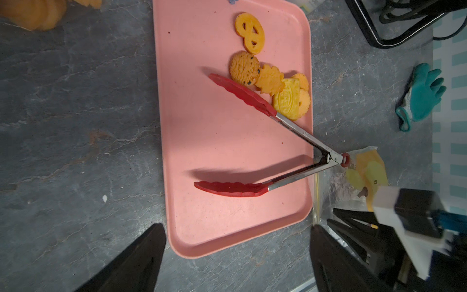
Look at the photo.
(1) How much does the wrist need to advance for the fingertips to be even with the pink tray at x=224, y=143 (centimetres)?
Solution: 12.6 cm
(2) Left/right offset of the pink tray at x=224, y=143 with respect to the end effector (centimetres)?
Solution: 1.3 cm left
